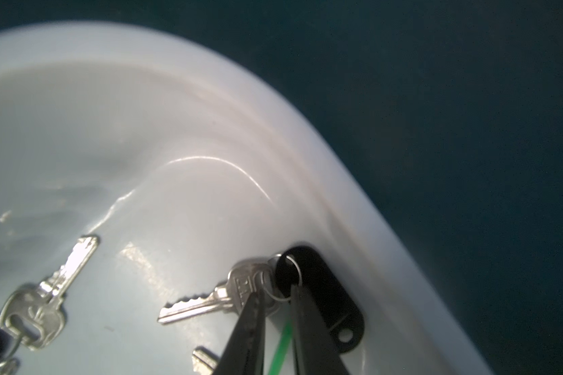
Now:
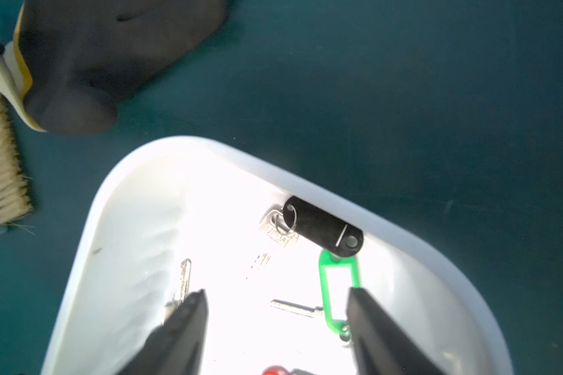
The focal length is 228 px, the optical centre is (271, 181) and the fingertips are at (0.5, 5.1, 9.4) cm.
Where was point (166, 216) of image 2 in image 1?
[97, 167]
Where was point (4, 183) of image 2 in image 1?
out of view
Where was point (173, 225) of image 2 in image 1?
[102, 182]
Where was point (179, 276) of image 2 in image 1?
[69, 254]
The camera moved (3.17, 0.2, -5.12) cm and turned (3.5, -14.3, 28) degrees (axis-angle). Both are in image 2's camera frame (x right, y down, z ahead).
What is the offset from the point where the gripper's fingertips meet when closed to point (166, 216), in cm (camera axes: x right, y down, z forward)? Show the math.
Same point in image 1: (97, 167)
Lens distortion: small, but non-square pixels can throw off triangulation
Estimated depth ≈ 13.4 cm
Right of the camera ≈ -6.2 cm
Down from the camera ≈ 1.9 cm
Offset = (right, down, depth) − fingertips = (-6.2, 1.9, 13.4) − (0.5, 5.1, 9.4) = (-6.7, -3.2, 4.0) cm
Between the fingers? no
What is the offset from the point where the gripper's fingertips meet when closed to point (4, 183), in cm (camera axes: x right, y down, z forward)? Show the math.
Same point in image 1: out of view, so can't triangulate
Estimated depth ≈ 19.1 cm
Right of the camera ≈ -22.5 cm
Down from the camera ≈ 0.3 cm
Offset = (right, down, depth) − fingertips = (-22.5, 0.3, 19.1) − (0.5, 5.1, 9.4) = (-23.0, -4.8, 9.7) cm
Between the fingers? no
